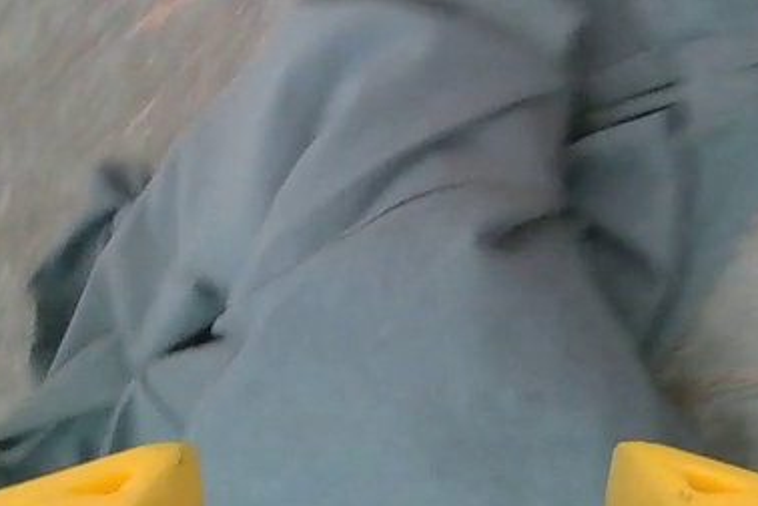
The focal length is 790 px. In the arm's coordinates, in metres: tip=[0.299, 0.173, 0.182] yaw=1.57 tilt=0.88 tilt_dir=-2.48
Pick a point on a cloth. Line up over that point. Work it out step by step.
Cloth: pixel (400, 282)
Where the gripper would land: (750, 401)
Gap right in the picture ≈ -0.062 m
Gap up in the picture ≈ 0.031 m
Picture right, in the arm's axes = (cos(yaw), sin(yaw)) = (cos(1.57), sin(1.57)) = (0.001, 1.000)
Picture up, in the arm's axes = (-sin(yaw), cos(yaw)) = (-1.000, 0.001)
Move = gap right × picture right + gap up × picture up = -0.062 × (0.001, 1.000) + 0.031 × (-1.000, 0.001) = (-0.031, -0.062) m
Goal = tip + move = (0.299, 0.173) + (-0.031, -0.062) = (0.268, 0.111) m
Distance to move = √((-0.031)² + (-0.062)²) = 0.069 m
Lined up before moving (within 0.02 m)? 0.069 ≥ 0.02, so no
